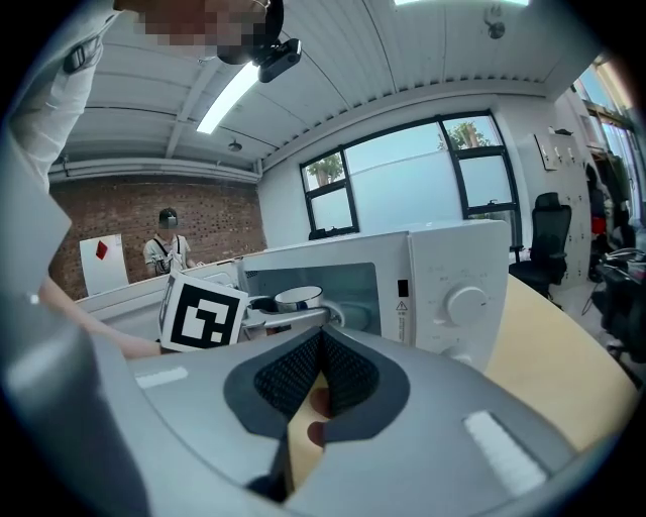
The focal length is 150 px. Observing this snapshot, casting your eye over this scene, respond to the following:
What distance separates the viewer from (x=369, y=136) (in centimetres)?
208.3

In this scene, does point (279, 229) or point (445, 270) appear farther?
point (279, 229)

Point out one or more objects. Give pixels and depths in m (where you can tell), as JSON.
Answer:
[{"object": "cup", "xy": [297, 298]}, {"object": "microwave", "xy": [454, 293], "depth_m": 0.118}]

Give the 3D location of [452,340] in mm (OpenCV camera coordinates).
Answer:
(140, 92, 124)

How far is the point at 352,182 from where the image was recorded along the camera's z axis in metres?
2.421

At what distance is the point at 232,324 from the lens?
119 mm

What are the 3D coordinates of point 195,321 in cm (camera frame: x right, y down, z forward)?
(-10.6, 5.4, 9.8)

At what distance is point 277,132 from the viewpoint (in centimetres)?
210.2

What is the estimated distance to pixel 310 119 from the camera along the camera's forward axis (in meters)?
1.935

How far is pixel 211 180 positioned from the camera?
2.331 m

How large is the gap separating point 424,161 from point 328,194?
169.4 centimetres

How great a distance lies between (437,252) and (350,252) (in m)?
0.104

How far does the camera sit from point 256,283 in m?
0.341

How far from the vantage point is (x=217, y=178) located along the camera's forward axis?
240.9 cm

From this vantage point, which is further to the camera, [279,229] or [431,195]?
[279,229]

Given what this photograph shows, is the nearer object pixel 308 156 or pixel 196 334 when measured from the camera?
pixel 196 334

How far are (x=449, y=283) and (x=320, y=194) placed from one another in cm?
294.9

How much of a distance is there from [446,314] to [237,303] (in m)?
0.204
